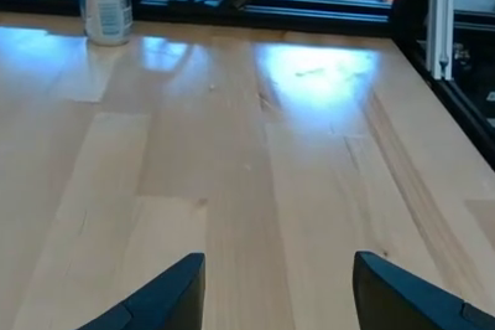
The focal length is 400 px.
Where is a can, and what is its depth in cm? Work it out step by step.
Position in the image: (100, 20)
Opposite edges: (81, 8), (131, 8)
Size in the image = 131 - 81 = 50 px
Physical size ≈ 4.9 cm
Distance from the camera = focal length * physical size / size in the image = 400 * 4.9 / 50 = 39.2 cm
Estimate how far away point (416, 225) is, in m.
0.27
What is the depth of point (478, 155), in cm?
33.6
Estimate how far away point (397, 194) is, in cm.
29.1
